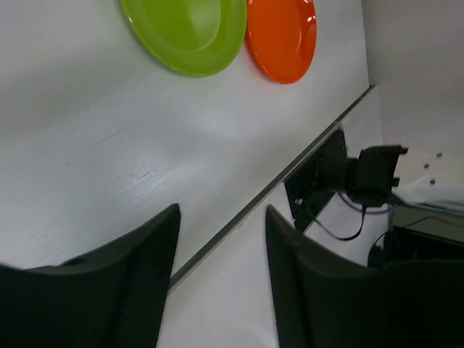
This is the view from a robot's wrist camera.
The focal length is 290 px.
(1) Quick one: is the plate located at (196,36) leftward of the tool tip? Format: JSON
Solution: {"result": true}
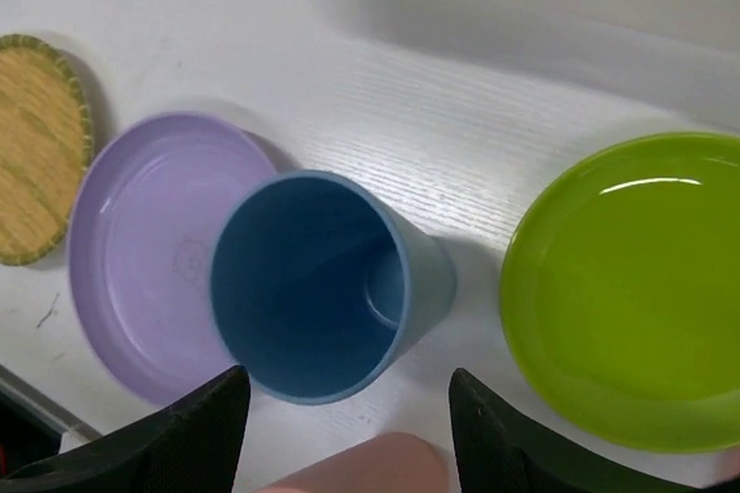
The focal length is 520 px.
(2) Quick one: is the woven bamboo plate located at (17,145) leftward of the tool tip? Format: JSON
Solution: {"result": true}
